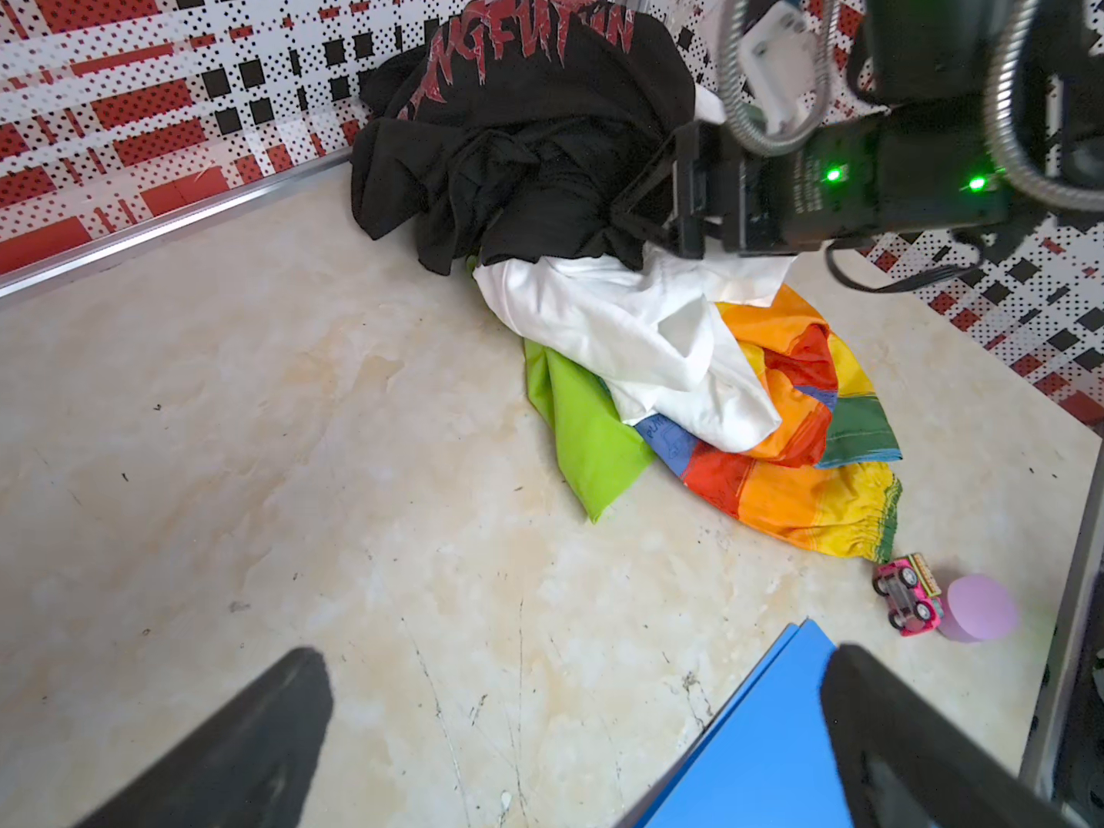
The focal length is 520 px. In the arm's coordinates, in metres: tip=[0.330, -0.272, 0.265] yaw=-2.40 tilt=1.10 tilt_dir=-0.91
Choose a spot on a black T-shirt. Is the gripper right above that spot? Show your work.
Black T-shirt: at (520, 141)
Spot straight below the gripper: (497, 753)
Offset right in the picture: about -0.016 m (measured parallel to the ground, though from here the point appears right of the landing spot)
Offset up in the picture: about 0.340 m
Picture right, in the arm's axes = (cos(yaw), sin(yaw)) = (cos(-2.40), sin(-2.40)) = (-0.737, -0.675)
Picture up, in the arm's axes = (-sin(yaw), cos(yaw)) = (0.675, -0.737)
Move = offset right * picture right + offset up * picture up = -0.016 * (-0.737, -0.675) + 0.340 * (0.675, -0.737) = (0.241, -0.240) m
Target = tip + move = (0.330, -0.272) + (0.241, -0.240) = (0.571, -0.512) m
Length of the move = sqrt(0.241^2 + (-0.240)^2) = 0.340 m
Lined up (within 0.02 m)? 0.340 >= 0.02, so no
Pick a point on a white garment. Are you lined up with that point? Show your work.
White garment: at (642, 341)
Spot straight below the gripper: (497, 753)
Offset right in the picture: about 0.078 m
Offset up in the picture: about 0.214 m
Picture right, in the arm's axes = (cos(yaw), sin(yaw)) = (cos(-2.40), sin(-2.40)) = (-0.737, -0.675)
Picture up, in the arm's axes = (-sin(yaw), cos(yaw)) = (0.675, -0.737)
Move = offset right * picture right + offset up * picture up = 0.078 * (-0.737, -0.675) + 0.214 * (0.675, -0.737) = (0.087, -0.210) m
Target = tip + move = (0.330, -0.272) + (0.087, -0.210) = (0.417, -0.482) m
Length of the move = sqrt(0.087^2 + (-0.210)^2) = 0.227 m
Lined up (within 0.02 m)? 0.227 >= 0.02, so no
